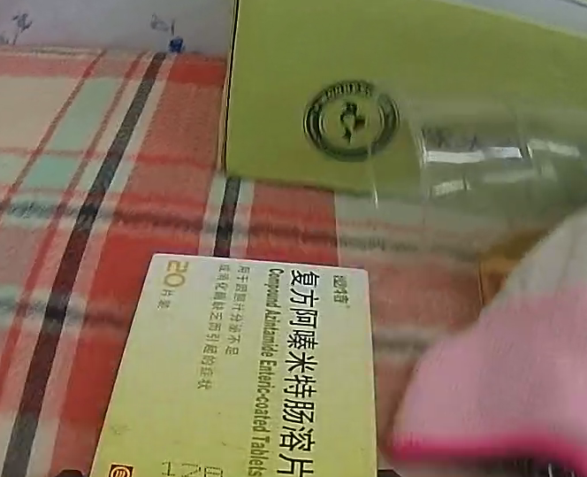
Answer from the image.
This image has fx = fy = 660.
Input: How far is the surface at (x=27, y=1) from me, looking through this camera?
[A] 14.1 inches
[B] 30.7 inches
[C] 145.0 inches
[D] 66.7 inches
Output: A
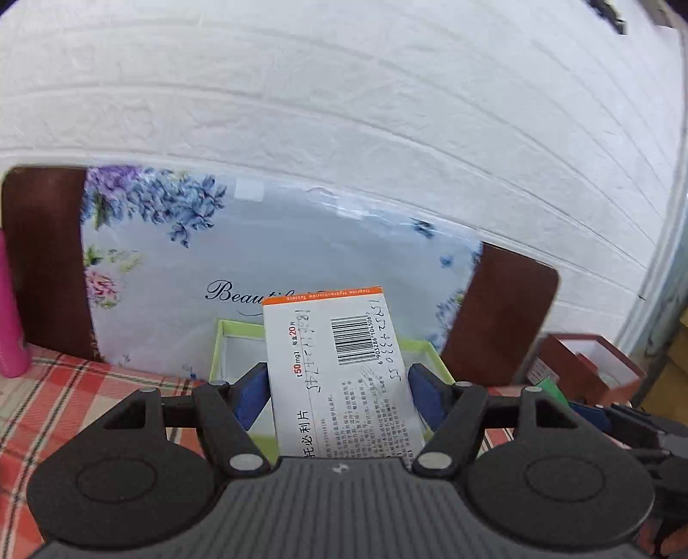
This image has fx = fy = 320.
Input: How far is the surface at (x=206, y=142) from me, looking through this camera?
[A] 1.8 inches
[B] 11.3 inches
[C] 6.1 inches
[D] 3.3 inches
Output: B
